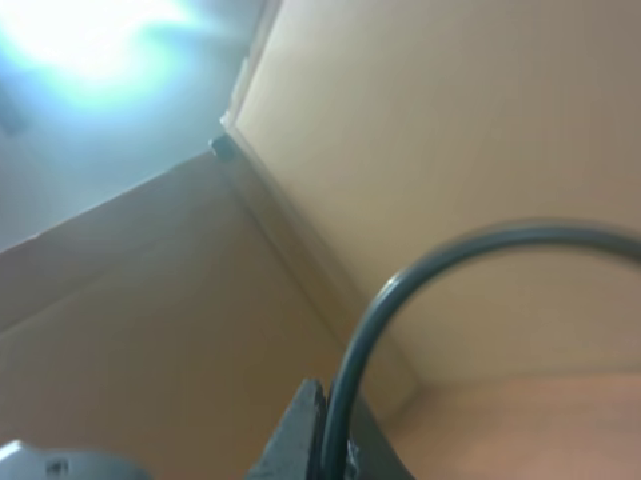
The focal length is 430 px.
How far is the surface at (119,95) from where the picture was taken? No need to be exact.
The depth is 2.46 m.
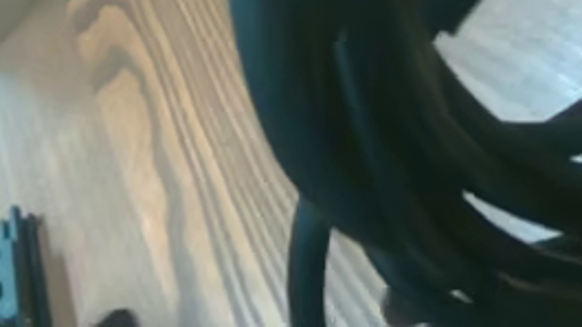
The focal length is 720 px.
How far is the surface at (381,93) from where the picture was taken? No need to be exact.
The depth is 0.07 m.
